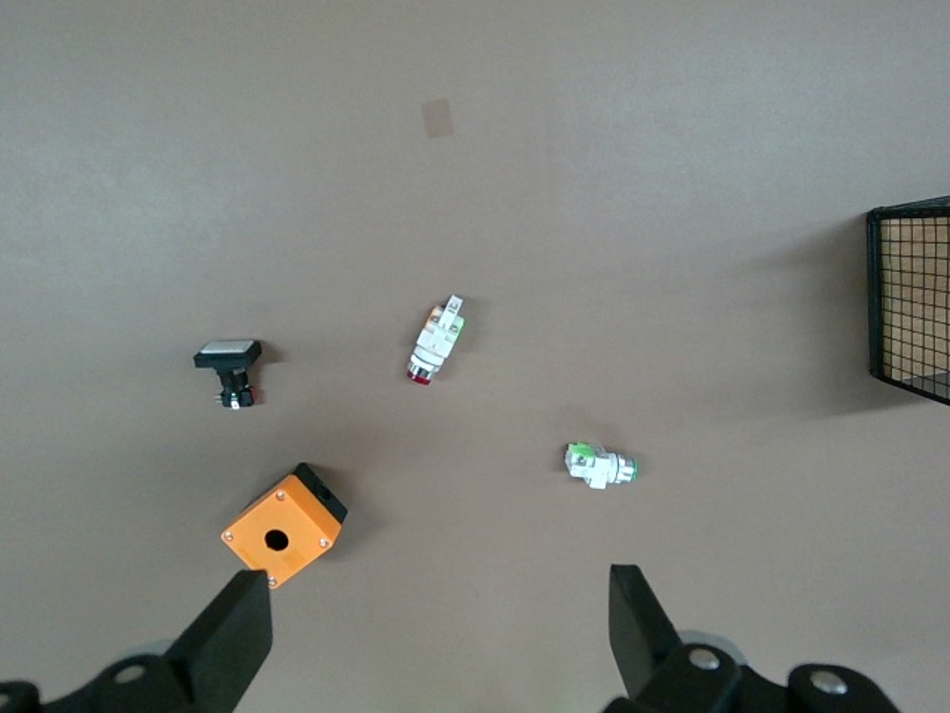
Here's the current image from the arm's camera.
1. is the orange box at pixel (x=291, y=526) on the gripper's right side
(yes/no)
No
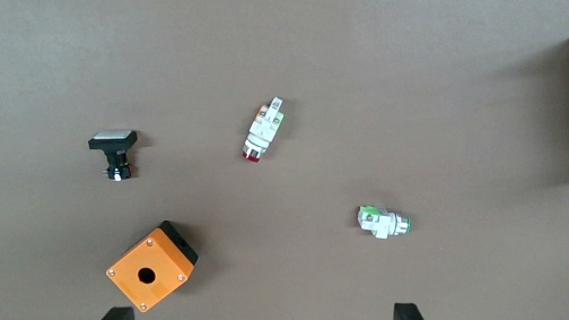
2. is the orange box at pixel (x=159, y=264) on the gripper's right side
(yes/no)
No
